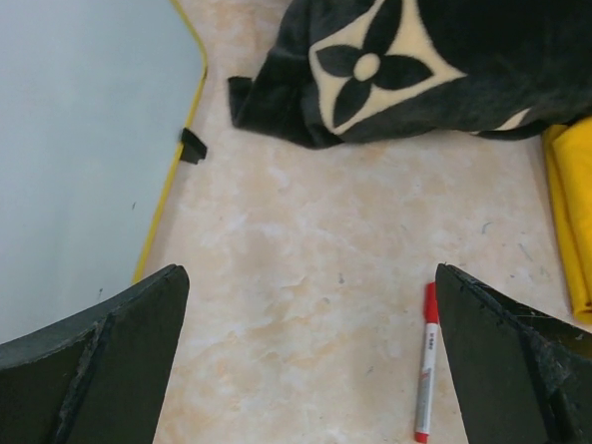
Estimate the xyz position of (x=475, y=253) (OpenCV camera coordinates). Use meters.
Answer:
(0.188, 0.034, 0.445)

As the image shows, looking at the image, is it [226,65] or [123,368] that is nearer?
[123,368]

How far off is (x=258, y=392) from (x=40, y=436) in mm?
276

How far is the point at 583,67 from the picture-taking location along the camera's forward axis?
39.4cm

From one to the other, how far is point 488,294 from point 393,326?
0.933ft

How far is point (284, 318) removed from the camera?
35.9 centimetres

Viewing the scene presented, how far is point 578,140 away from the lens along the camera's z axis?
49.7cm

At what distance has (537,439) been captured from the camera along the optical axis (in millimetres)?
80

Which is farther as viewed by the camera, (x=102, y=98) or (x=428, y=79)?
(x=428, y=79)

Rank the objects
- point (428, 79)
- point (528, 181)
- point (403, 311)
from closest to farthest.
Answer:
point (428, 79) < point (403, 311) < point (528, 181)

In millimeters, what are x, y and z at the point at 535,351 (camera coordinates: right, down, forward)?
(48, 26, 84)

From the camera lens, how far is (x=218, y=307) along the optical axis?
34.7cm

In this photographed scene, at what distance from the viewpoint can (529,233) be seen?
48.0 cm

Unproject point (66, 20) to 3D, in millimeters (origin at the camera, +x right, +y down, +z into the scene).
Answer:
(-133, -117, 252)

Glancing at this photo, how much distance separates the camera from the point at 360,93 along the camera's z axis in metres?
0.375

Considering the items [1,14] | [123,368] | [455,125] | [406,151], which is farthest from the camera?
[406,151]

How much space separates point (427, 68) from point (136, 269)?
0.280m

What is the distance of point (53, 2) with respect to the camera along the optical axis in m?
0.244

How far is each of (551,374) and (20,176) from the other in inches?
9.76

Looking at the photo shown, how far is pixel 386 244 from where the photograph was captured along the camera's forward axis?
0.417 meters

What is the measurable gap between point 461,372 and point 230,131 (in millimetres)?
338

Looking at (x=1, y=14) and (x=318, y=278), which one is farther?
(x=318, y=278)

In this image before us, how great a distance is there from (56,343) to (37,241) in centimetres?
18.3
